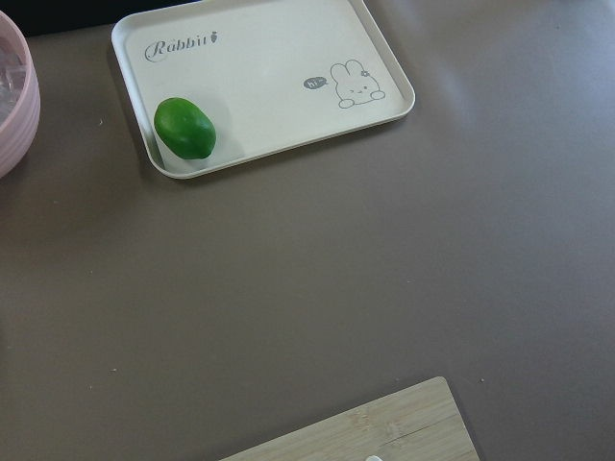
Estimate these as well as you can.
Operator: In this picture, how far from the camera is point (86, 340)? Round it.
Robot: 0.39 meters.
Operator: How far away from the viewer does point (595, 351) sit? Round it.
Robot: 0.44 meters.
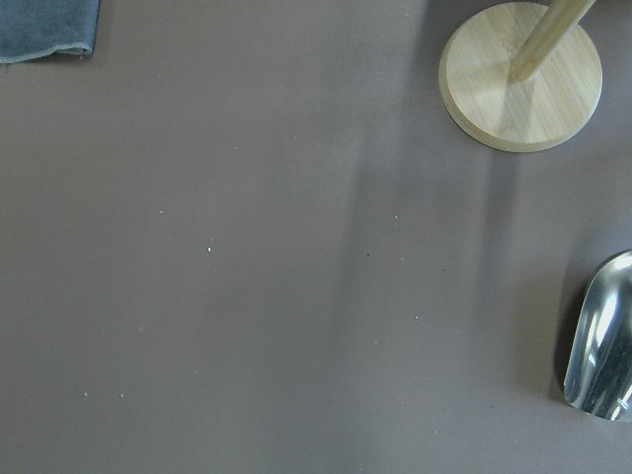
Operator: In this picture, how far from the camera is point (412, 352)? Round it.
Robot: 0.40 meters.
Operator: How far away from the viewer does point (502, 203) sit? Round it.
Robot: 0.42 meters.
